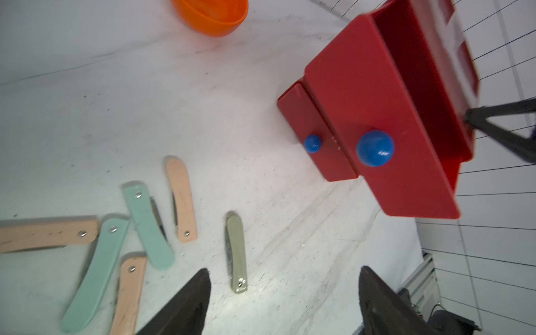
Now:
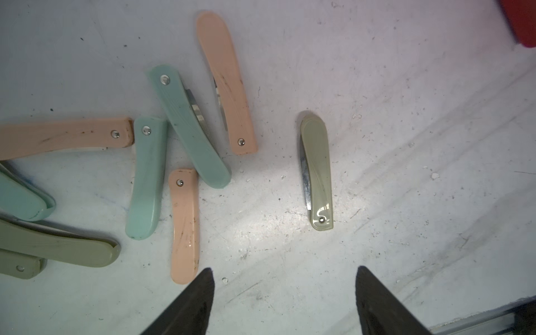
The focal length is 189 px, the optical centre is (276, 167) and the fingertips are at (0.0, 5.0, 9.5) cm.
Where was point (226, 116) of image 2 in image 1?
[178, 216]
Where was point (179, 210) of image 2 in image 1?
[125, 294]
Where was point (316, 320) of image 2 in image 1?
out of view
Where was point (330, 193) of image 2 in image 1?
[245, 264]
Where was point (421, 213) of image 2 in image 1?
[299, 271]
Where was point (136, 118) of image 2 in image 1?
[106, 220]
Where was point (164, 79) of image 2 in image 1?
[137, 194]
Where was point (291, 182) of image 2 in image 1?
[218, 259]
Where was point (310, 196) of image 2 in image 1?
[232, 267]
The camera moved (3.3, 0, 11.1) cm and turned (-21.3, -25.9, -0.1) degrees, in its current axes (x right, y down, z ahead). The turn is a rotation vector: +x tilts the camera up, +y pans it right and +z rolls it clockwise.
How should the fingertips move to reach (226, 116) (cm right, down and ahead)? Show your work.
In image 1: (178, 216)
Lens distortion: small
Without the rotation = (178, 216) rotated by (21.3, 25.9, 0.1) degrees = (273, 142)
Parallax in x = 273 − 226 = 47 px
Pixels from centre = 273 − 276 = -3 px
Depth = (focal length × move right − pixels from centre × move ahead) / parallax = (189 × 3.3 − (-3) × 11.1) / 47 = (623.7 − (-33.3)) / 47 = 657 / 47 = 14.0 cm
Right of the camera ≈ -3.7 cm
Down from the camera ≈ -3.6 cm
Offset = (right, down, depth) − fingertips = (-3.7, -3.6, 14.0) − (0.0, 5.0, 9.5) = (-3.7, -8.6, 4.5) cm
Between the fingers? no
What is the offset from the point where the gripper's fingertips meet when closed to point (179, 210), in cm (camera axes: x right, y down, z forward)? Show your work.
In image 1: (125, 294)
Lens distortion: small
Without the rotation = (125, 294) rotated by (21.3, 25.9, 0.1) degrees = (244, 195)
Parallax in x = 244 − 179 = 65 px
Pixels from centre = 244 − 276 = -32 px
Depth = (focal length × move right − pixels from centre × move ahead) / parallax = (189 × 3.3 − (-32) × 11.1) / 65 = (623.7 − (-355.2)) / 65 = 978.9 / 65 = 15.1 cm
Right of the camera ≈ -7.8 cm
Down from the camera ≈ 3.2 cm
Offset = (right, down, depth) − fingertips = (-7.8, 3.2, 15.1) − (0.0, 5.0, 9.5) = (-7.8, -1.8, 5.6) cm
Between the fingers? no
